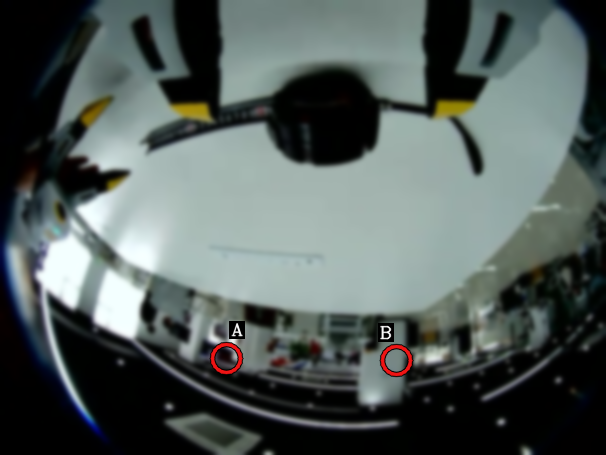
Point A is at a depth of 9.4 ft.
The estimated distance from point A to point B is 14.4 ft.
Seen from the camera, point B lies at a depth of 13.9 ft.
